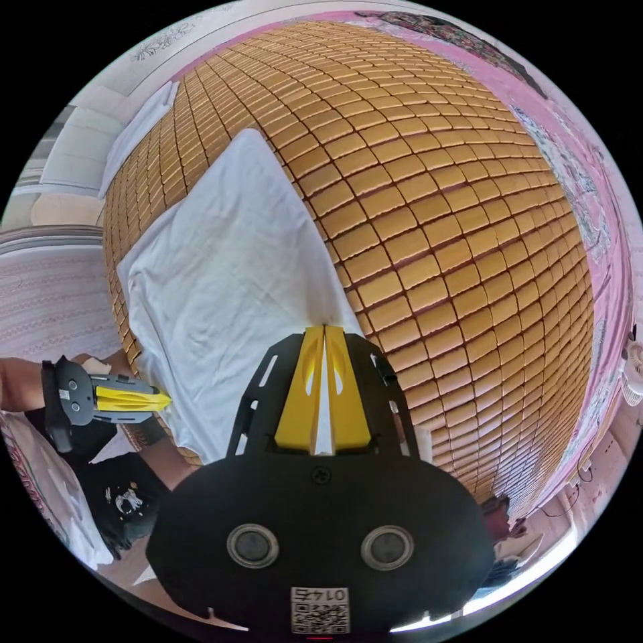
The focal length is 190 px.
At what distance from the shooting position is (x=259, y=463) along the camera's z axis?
4.6cm

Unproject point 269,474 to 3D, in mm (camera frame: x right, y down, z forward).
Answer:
(-15, 42, 44)

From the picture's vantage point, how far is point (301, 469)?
4.6 cm

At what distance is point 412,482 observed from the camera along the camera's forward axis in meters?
0.040

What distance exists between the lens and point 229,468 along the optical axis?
4.3 cm

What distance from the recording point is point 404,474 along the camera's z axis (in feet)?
0.141

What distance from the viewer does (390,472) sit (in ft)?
0.144

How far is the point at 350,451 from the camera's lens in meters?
0.057

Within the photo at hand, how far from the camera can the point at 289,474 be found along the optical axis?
4.4 cm

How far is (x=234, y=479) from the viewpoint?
41 millimetres
